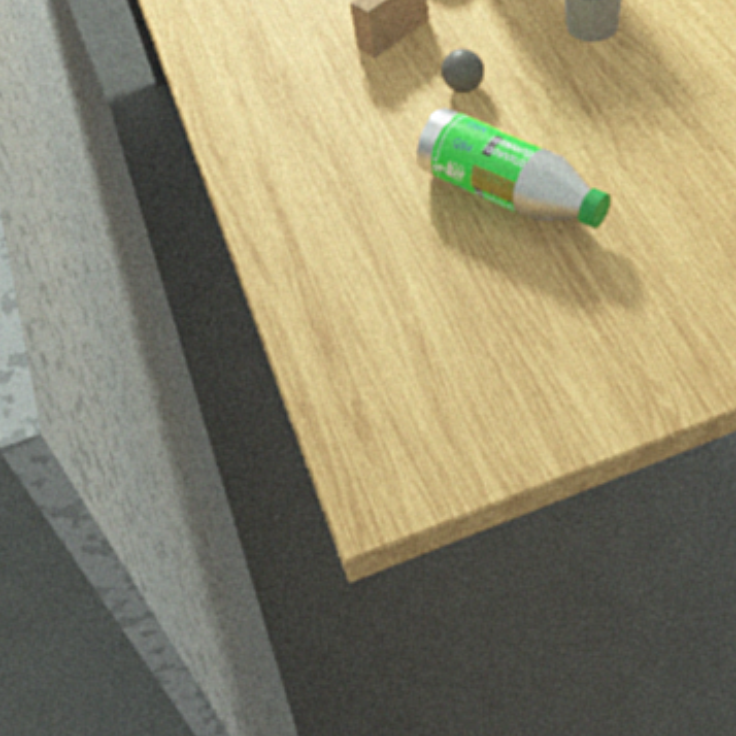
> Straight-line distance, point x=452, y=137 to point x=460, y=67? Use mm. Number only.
115
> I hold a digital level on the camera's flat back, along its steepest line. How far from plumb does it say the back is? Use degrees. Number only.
52
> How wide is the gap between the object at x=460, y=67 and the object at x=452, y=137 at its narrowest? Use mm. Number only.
58
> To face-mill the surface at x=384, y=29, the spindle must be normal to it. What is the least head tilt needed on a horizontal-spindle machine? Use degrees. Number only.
0
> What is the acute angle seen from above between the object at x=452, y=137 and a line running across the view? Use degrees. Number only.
38
